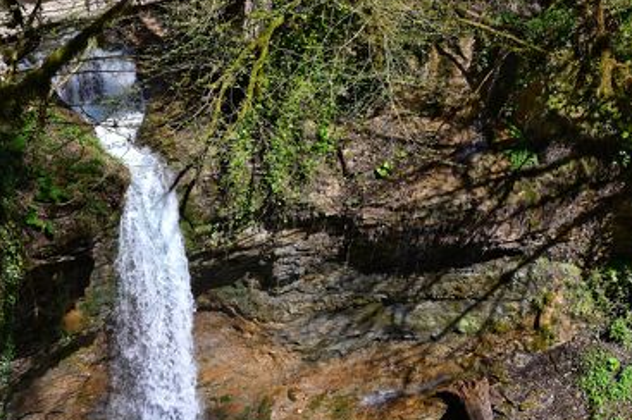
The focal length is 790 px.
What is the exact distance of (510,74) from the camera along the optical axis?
7.76 m

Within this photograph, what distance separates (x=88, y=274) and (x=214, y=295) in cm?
127

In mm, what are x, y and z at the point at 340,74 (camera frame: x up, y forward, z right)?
(1182, 7133, 201)

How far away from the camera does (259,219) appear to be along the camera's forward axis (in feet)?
24.0

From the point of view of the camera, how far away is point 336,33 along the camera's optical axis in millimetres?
7210

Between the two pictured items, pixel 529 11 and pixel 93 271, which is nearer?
pixel 93 271

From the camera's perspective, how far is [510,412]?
749 cm

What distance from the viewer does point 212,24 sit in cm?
716

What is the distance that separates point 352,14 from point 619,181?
292 centimetres

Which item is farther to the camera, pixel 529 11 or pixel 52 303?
pixel 529 11

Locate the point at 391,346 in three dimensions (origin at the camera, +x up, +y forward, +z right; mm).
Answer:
(-1366, 7848, 743)

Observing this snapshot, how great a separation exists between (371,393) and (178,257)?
2.36m

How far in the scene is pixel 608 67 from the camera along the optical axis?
693cm

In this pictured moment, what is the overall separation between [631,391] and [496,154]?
2.49m

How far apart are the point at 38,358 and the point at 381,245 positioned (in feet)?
10.9

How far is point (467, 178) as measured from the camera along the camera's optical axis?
764 centimetres

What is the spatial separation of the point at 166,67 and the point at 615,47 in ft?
13.5

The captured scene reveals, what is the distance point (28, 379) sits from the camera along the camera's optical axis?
6.77 m

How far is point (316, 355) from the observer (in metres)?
7.85

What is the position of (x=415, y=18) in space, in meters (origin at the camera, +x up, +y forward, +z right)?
(1.70, 7.27, 0.88)
